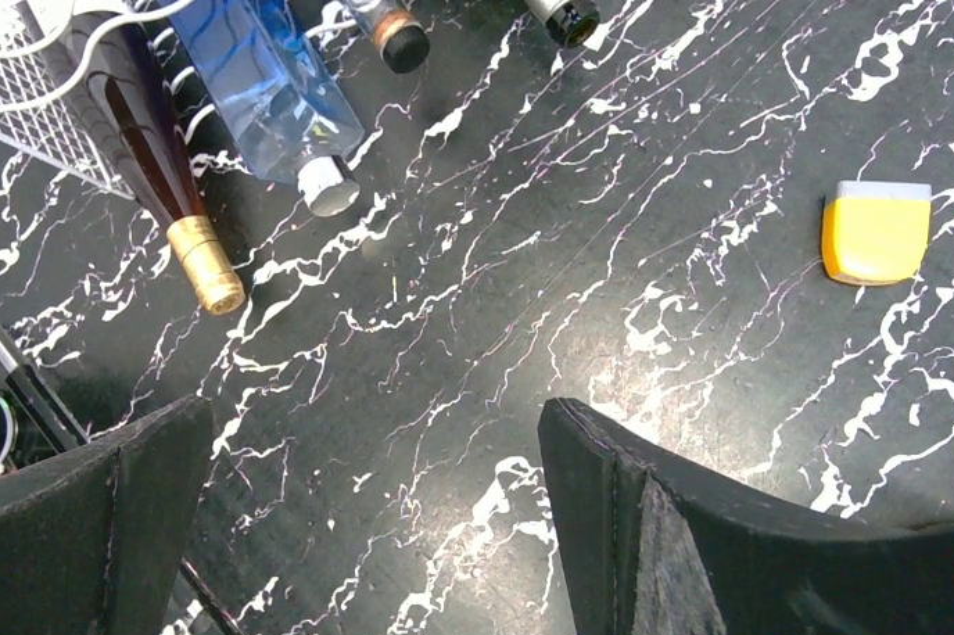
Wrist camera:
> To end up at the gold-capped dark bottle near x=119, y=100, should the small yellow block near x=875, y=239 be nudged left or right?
left
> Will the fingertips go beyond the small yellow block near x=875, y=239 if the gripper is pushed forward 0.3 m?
Yep.
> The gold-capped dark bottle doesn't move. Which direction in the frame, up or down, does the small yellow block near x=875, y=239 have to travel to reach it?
up
